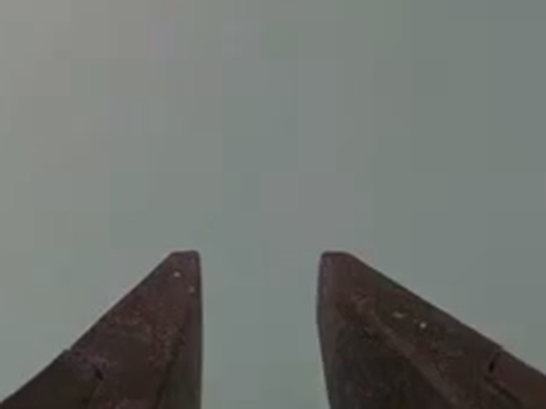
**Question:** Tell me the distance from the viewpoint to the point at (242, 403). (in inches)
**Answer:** Roughly 6.5 in from the viewpoint.

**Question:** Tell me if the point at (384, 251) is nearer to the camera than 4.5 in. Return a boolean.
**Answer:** false

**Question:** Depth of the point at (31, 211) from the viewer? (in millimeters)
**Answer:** 186 mm from the camera.

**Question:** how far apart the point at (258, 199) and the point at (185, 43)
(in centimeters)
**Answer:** I'd say 5.0 cm.

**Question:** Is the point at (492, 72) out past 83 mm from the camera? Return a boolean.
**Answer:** true

